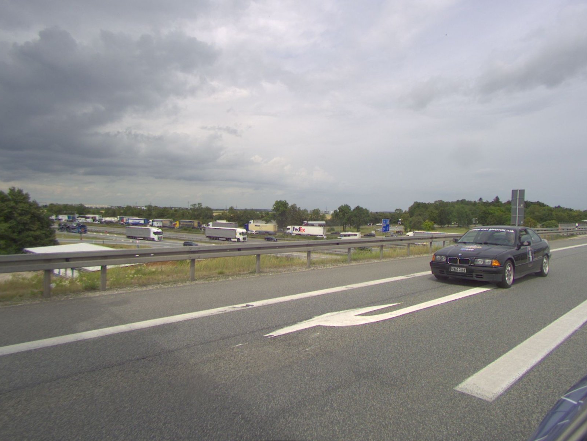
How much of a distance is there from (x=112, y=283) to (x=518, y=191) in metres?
28.9

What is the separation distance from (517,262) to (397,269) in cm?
305

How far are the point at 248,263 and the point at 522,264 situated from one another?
8060 millimetres

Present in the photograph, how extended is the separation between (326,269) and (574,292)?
215 inches

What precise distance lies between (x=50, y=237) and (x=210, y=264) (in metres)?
82.3

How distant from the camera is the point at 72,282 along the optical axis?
925 centimetres

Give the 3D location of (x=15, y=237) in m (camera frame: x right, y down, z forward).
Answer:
(-56.15, 3.41, 71.48)

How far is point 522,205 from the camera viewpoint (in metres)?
27.7

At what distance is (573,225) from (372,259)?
37607 mm

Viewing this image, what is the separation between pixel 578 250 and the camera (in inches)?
717

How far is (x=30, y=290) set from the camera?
7848 mm

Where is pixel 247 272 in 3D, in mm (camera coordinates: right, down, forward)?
(-1284, 1385, 10155)

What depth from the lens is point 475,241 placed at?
30.6 ft

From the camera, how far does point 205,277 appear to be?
902cm

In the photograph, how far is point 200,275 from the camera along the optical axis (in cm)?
937

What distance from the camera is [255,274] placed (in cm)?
926

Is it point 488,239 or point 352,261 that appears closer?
point 488,239

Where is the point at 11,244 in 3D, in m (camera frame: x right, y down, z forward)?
(-56.48, 4.54, 70.97)

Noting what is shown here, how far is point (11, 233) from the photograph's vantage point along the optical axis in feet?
232

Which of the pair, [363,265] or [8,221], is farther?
[8,221]

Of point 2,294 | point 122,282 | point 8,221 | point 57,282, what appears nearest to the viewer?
point 2,294

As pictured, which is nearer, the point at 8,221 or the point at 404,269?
the point at 404,269

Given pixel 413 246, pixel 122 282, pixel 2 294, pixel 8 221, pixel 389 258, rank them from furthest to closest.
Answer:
pixel 8 221, pixel 413 246, pixel 389 258, pixel 122 282, pixel 2 294
